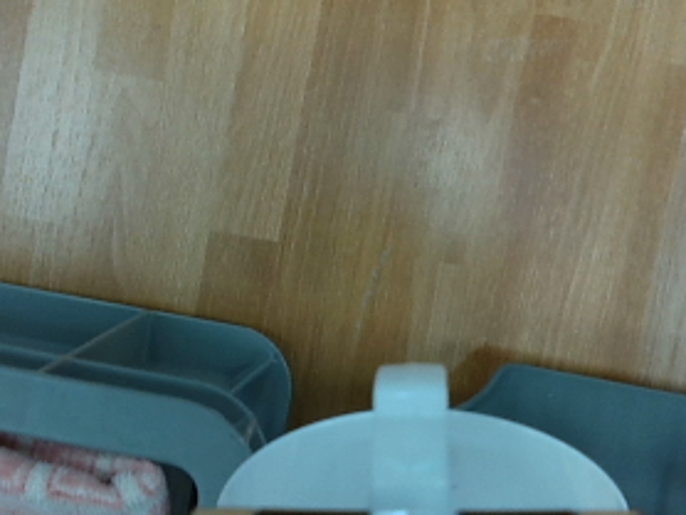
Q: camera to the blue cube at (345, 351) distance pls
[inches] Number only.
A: Can't see any blue cube.
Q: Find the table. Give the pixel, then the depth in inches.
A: (339, 136), 11.6 inches
